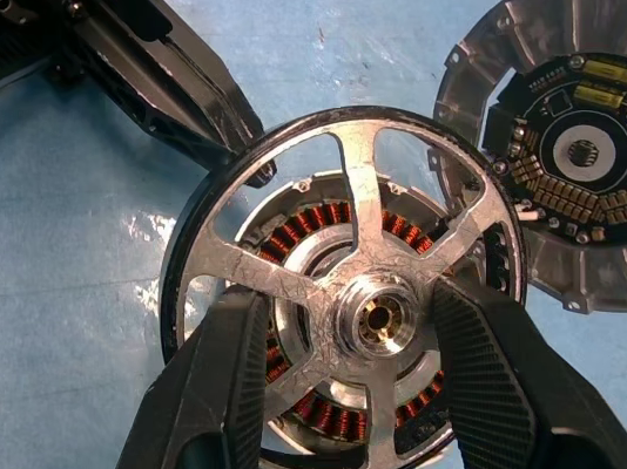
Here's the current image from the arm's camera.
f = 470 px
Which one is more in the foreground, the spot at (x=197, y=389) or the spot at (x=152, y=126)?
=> the spot at (x=197, y=389)
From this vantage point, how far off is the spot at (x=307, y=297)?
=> approx. 91 mm
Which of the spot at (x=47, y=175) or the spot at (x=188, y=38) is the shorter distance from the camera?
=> the spot at (x=188, y=38)
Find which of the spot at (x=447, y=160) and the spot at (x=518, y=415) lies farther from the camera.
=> the spot at (x=447, y=160)
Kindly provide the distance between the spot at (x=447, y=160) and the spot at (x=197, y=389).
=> approx. 79 mm
